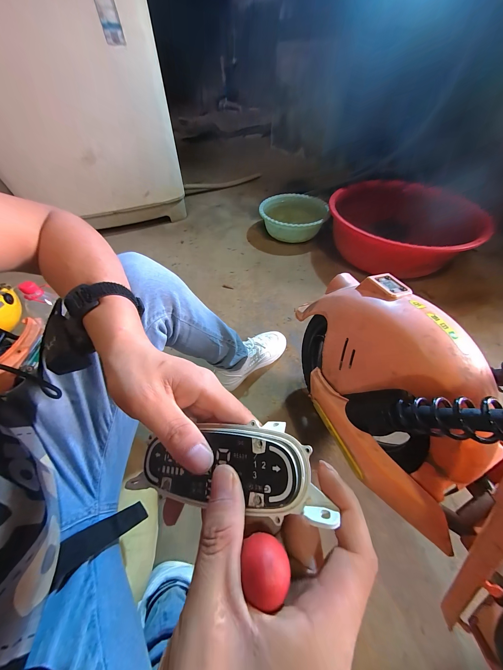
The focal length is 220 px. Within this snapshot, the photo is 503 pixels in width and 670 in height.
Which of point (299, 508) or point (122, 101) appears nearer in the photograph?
point (299, 508)

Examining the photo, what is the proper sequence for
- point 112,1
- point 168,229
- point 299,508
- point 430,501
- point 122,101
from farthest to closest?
point 168,229 → point 122,101 → point 112,1 → point 430,501 → point 299,508

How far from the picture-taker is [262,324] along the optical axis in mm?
880

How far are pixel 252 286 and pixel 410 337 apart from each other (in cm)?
76.5

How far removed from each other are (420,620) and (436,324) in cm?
57.1

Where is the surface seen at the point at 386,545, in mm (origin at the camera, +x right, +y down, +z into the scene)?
(302, 472, 486)

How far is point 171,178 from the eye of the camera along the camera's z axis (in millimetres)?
1199

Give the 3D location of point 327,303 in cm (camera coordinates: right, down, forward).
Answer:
(16.0, -6.7, 46.1)

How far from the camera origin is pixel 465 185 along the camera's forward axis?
1422 mm

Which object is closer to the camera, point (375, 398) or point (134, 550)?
point (375, 398)

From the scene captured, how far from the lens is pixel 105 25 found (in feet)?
2.460

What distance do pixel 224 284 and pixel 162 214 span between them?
0.719 m

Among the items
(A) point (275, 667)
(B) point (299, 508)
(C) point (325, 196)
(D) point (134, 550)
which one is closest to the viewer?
(A) point (275, 667)

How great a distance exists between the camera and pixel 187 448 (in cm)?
14.5

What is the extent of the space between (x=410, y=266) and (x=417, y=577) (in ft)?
3.429

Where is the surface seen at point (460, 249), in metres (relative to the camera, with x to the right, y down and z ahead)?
(0.808, -0.332, 0.842)

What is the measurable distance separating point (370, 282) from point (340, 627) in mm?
420

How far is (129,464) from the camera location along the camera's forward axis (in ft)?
1.550

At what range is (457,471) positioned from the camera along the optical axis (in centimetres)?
31.0

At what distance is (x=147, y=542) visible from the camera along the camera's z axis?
1.386 feet

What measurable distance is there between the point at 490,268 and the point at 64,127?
7.250 feet

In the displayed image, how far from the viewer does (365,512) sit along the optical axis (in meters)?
0.529

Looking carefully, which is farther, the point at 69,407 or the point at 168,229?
the point at 168,229
